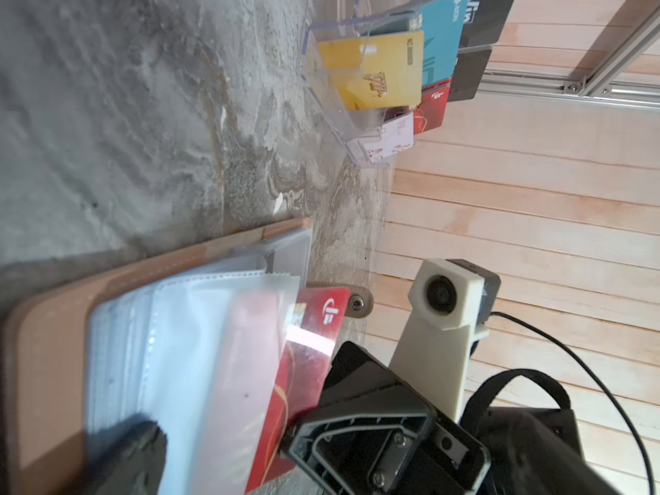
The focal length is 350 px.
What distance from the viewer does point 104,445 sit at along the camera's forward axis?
0.08 meters

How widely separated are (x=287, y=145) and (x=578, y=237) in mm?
825

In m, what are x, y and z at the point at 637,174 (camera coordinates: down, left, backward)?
(-0.147, -0.657, -0.747)

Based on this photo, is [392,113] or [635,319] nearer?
[392,113]

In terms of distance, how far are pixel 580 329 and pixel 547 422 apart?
0.67m

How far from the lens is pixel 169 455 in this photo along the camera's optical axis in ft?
0.35

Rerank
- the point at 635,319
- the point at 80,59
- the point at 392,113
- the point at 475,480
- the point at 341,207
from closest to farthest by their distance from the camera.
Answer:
the point at 80,59, the point at 475,480, the point at 392,113, the point at 341,207, the point at 635,319

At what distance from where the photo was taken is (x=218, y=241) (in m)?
0.13

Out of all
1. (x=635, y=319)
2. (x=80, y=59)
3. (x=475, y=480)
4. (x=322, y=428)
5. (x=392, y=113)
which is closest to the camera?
(x=80, y=59)

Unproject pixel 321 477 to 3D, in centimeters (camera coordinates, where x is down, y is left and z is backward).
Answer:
(9.8, 0.4, -16.7)

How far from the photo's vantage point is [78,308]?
72 mm

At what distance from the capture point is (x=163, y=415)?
10.0cm

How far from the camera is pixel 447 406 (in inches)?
8.16

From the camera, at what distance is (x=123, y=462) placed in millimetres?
80

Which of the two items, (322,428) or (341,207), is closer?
(322,428)

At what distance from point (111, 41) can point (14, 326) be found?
0.183 ft

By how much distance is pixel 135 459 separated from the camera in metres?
0.08

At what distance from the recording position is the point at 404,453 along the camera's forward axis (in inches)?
7.38

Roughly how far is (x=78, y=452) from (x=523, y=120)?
3.028 feet

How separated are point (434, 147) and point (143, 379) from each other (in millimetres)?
840

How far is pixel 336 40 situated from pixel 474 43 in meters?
0.12

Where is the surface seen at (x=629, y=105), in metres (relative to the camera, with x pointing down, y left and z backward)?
(-0.282, -0.635, -0.735)

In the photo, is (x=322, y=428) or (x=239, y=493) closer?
(x=239, y=493)
